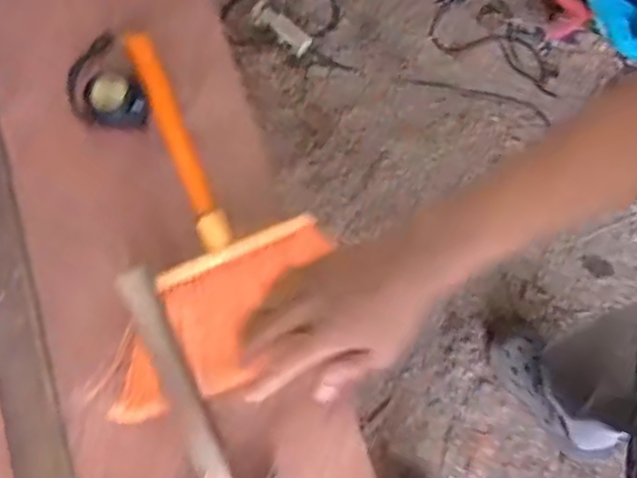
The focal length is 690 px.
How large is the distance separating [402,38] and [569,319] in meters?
0.77

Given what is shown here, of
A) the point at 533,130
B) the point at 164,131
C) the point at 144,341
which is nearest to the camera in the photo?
the point at 144,341

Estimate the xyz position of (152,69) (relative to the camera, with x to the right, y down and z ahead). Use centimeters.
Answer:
(-18.1, -18.6, 74.0)

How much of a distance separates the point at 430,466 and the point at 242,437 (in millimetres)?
835

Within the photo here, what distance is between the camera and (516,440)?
1.42 m

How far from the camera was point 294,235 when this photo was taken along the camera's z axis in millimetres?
700

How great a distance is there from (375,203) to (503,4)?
0.60m

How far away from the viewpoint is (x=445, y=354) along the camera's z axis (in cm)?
146.1

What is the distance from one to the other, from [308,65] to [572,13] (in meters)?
0.63

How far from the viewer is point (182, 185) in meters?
0.73

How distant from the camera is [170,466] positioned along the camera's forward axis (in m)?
0.69

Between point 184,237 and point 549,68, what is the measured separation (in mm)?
1188

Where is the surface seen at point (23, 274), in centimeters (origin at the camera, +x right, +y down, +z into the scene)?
(-29.5, 3.4, 69.4)

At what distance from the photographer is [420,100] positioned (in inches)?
64.89

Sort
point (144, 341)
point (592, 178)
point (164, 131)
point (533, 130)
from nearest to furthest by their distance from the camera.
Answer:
point (592, 178)
point (144, 341)
point (164, 131)
point (533, 130)

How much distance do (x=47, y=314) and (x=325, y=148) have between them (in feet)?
3.25

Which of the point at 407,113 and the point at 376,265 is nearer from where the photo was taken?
the point at 376,265

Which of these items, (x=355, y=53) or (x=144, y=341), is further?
(x=355, y=53)

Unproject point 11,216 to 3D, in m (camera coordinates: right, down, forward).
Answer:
(-0.318, -0.025, 0.711)

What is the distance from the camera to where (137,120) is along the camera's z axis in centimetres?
72.6

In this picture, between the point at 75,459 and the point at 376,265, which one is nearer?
the point at 376,265

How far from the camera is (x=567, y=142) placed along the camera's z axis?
1.572 ft

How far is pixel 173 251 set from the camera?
71.7cm
